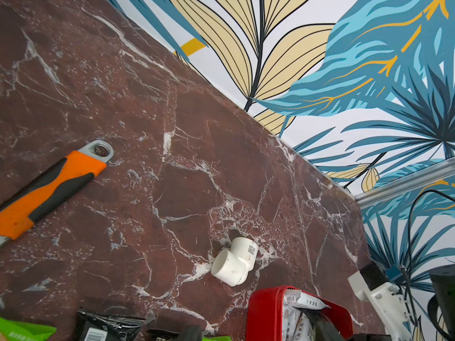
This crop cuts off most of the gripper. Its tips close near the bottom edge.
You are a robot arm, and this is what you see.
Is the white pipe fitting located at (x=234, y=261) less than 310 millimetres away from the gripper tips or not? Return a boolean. true
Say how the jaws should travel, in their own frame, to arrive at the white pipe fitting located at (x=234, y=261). left 28 millimetres, down 104 millimetres, forward 163 millimetres
